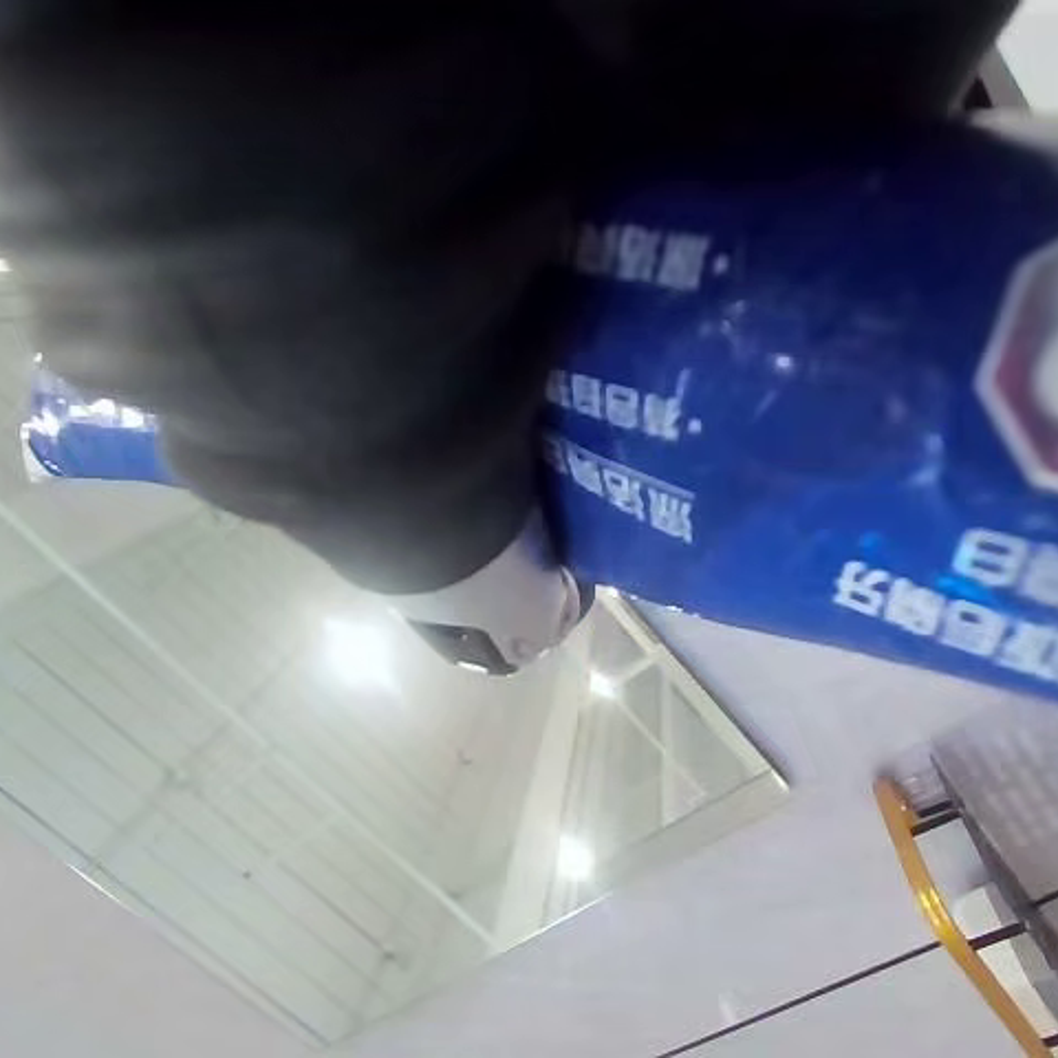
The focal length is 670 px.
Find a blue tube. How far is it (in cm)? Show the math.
Pixel: (911, 486)
Edges: (906, 662), (943, 128)
Size in the image = sqrt((943 - 906)**2 + (662 - 128)**2) = 535 px
Physical size ~ 5.3 cm
Distance = focal length * physical size / size in the image = 670 * 5.3 / 535 = 6.6 cm
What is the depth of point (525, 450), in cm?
8.0
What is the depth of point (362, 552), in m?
0.075
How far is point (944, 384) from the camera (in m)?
0.062
